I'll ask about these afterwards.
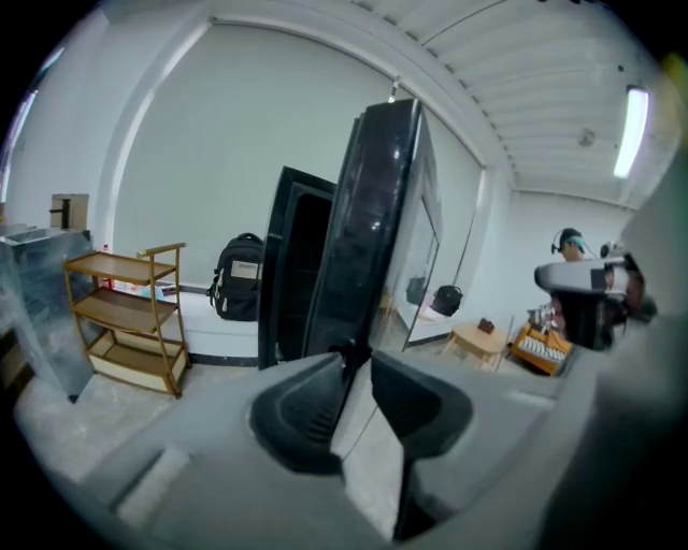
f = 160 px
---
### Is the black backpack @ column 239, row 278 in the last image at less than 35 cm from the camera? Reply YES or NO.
NO.

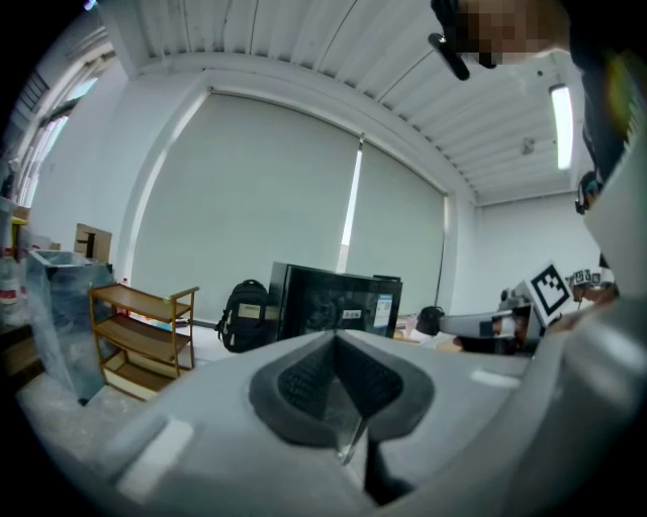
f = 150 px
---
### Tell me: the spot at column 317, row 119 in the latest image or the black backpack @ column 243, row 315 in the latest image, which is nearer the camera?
black backpack @ column 243, row 315 in the latest image

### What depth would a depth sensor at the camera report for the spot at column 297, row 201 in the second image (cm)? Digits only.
118

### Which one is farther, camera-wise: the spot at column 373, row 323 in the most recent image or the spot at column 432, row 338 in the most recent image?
spot at column 432, row 338 in the most recent image

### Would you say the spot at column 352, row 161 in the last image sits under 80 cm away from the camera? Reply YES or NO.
NO.

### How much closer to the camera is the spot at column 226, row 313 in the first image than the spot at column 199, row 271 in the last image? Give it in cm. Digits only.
17

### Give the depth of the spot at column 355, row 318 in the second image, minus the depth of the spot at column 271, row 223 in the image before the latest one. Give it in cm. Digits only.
19

